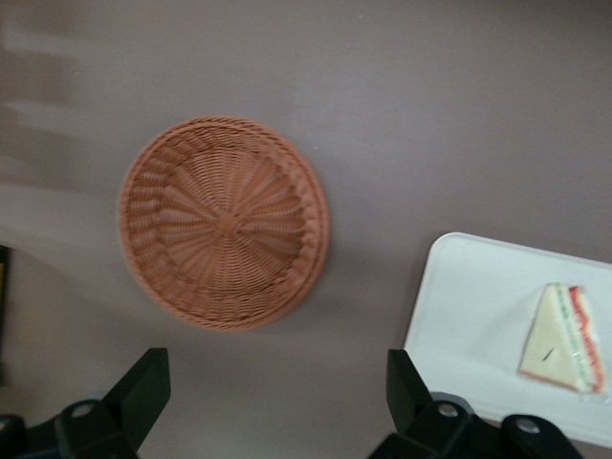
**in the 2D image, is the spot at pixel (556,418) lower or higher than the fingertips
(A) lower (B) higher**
(A)

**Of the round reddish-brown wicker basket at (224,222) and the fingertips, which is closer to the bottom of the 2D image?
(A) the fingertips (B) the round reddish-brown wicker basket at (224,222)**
(A)

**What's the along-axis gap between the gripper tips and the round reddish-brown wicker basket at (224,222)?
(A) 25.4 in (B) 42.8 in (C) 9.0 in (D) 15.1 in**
(D)

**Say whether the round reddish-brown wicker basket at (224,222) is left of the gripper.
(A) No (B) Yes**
(B)

